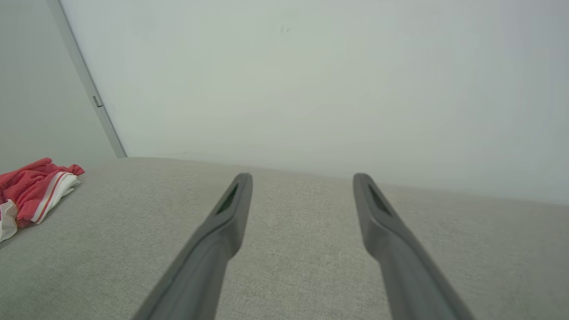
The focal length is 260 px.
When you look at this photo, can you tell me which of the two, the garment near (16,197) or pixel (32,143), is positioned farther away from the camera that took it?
pixel (32,143)

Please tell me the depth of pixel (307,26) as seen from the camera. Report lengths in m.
0.513

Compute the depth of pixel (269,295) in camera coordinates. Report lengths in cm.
25.3

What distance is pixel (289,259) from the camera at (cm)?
29.1

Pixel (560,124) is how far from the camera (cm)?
41.7

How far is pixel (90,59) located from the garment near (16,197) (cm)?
53.1

